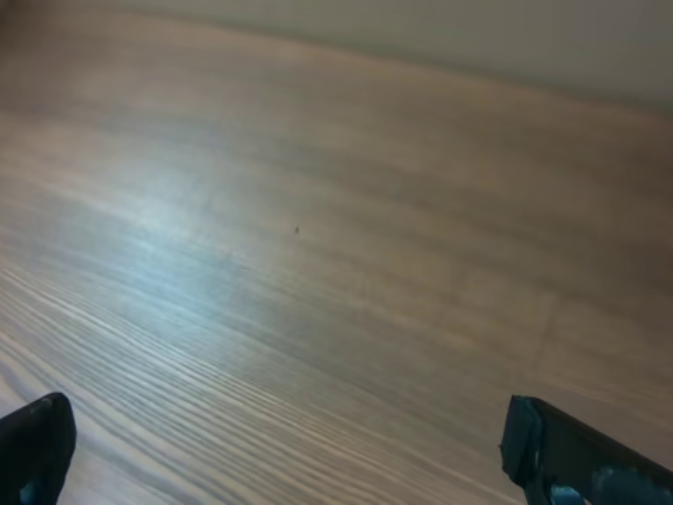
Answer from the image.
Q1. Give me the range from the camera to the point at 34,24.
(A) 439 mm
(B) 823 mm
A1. B

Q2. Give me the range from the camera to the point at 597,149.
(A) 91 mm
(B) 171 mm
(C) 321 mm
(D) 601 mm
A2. D

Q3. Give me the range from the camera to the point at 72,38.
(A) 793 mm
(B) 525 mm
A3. A

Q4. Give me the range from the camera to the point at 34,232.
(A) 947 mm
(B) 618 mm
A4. B

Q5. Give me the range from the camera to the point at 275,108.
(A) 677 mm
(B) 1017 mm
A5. A

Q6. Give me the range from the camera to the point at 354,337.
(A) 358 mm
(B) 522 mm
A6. B

